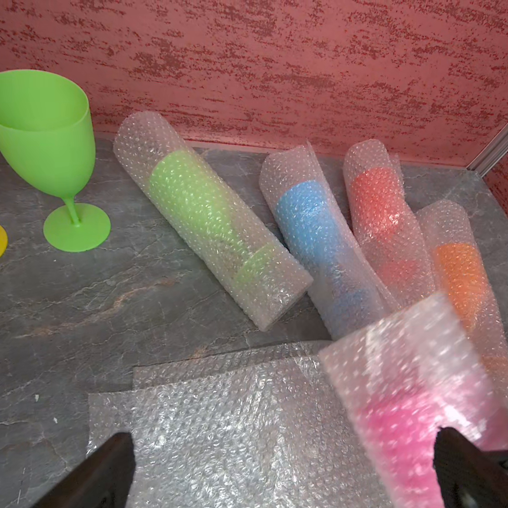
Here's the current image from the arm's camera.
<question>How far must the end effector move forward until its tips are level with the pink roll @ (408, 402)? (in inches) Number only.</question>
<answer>3.6</answer>
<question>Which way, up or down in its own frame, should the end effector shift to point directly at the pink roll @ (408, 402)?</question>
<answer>down</answer>
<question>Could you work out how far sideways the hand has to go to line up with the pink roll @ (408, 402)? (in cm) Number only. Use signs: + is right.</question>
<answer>8.7</answer>
